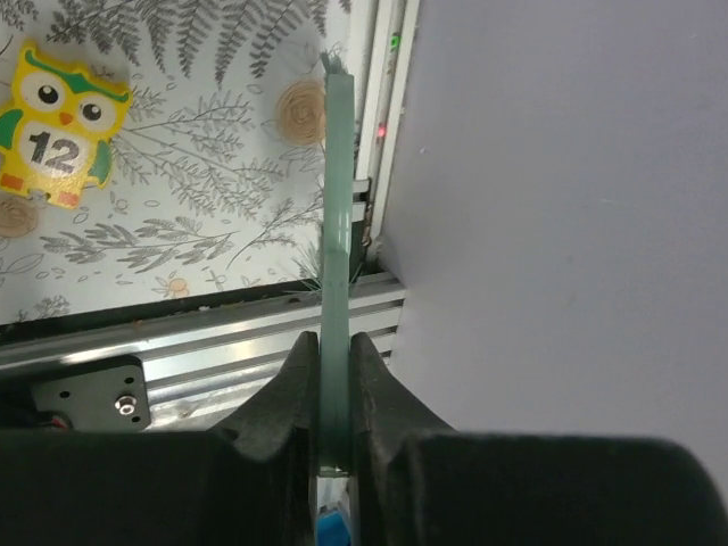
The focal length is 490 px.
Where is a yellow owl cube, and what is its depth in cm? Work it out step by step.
Pixel: (54, 127)
Edge pixels: (33, 189), (84, 66)
Size in pixels = √((84 − 33)² + (189 − 66)²) = 133 px
Physical size ≈ 6.5 cm
Distance = focal length × physical size ÷ size in pixels = 490 × 6.5 ÷ 133 = 23.9 cm
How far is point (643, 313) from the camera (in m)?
0.24
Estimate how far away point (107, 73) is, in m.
0.24
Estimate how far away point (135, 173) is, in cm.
27.6
